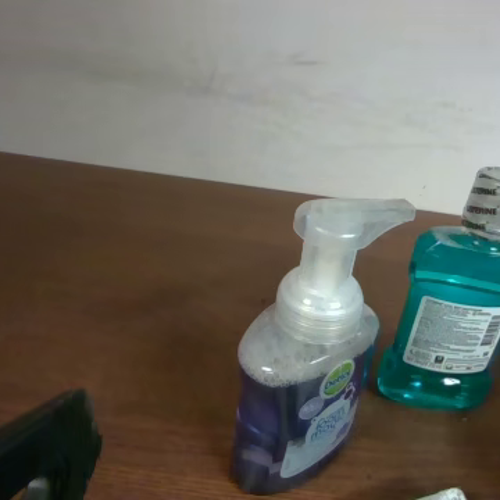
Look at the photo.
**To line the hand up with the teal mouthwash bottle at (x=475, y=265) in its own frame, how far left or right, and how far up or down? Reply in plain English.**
The alignment correction needed for the teal mouthwash bottle at (x=475, y=265) in the gripper's own frame is 3.6 inches to the right and 1.9 inches down.

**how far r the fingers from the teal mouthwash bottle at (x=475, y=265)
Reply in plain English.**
The teal mouthwash bottle at (x=475, y=265) lies roughly 7.3 inches from the fingertips.

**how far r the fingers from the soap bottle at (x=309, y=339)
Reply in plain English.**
The soap bottle at (x=309, y=339) lies roughly 4.3 inches from the fingertips.

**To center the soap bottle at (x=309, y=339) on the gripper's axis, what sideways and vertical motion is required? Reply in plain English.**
Aligning the claw with the soap bottle at (x=309, y=339) in gripper coordinates takes 0.1 inches to the left and 2.1 inches down.

